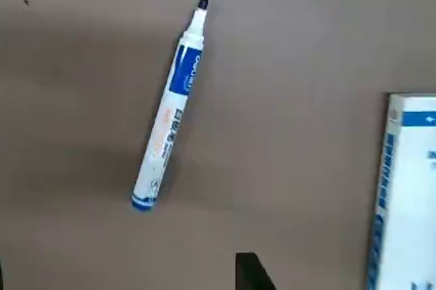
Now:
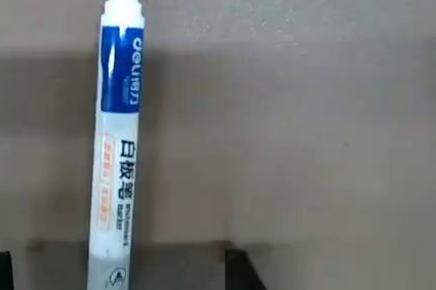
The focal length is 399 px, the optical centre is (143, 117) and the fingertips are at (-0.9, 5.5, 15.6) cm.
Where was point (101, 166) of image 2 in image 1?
[161, 119]
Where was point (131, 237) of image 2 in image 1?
[167, 164]
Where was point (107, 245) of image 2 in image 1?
[153, 164]
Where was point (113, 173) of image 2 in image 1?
[167, 125]
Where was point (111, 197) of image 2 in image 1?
[163, 138]
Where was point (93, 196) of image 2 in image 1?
[152, 134]
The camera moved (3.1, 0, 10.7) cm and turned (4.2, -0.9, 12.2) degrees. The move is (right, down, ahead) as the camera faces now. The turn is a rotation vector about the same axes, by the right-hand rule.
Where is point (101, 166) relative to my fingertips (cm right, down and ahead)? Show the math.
Same point in image 1: (161, 119)
Lens distortion: small
With the camera's turn undone = (161, 119) rotated by (-4.2, 0.9, -12.2) degrees = (170, 144)
Shift in x = 170 - 101 = 69 px
Pixels from centre = 170 - 143 = 27 px
Depth = (focal length × move right - pixels from centre × move ahead) / shift = (399 × 3.1 - 27 × 10.7) / 69 = (1236.9 - 288.9) / 69 = 948 / 69 = 13.7 cm
Right of the camera = (x - centre x) × depth / focal length = (101 - 143) × 13.7 / 399 = -1.4 cm
Down from the camera = (y - centre y) × depth / focal length = (166 - 117) × 13.7 / 399 = 1.7 cm
From the fingertips = (right, down, depth) - fingertips = (-1.4, 1.7, 13.7) - (-0.9, 5.5, 15.6) = (-0.5, -3.8, -1.9) cm
If I closed now, would that point be between the fingertips? no
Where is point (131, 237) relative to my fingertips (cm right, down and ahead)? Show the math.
Same point in image 1: (167, 164)
Lens distortion: small
With the camera's turn undone = (167, 164) rotated by (-4.2, 0.9, -12.2) degrees = (186, 187)
Shift in x = 186 - 131 = 55 px
Pixels from centre = 186 - 143 = 43 px
Depth = (focal length × move right - pixels from centre × move ahead) / shift = (399 × 3.1 - 43 × 10.7) / 55 = (1236.9 - 460.1) / 55 = 776.8 / 55 = 14.1 cm
Right of the camera = (x - centre x) × depth / focal length = (131 - 143) × 14.1 / 399 = -0.4 cm
Down from the camera = (y - centre y) × depth / focal length = (237 - 117) × 14.1 / 399 = 4.2 cm
From the fingertips = (right, down, depth) - fingertips = (-0.4, 4.2, 14.1) - (-0.9, 5.5, 15.6) = (0.5, -1.3, -1.5) cm
If I closed now, would that point be between the fingertips? maybe
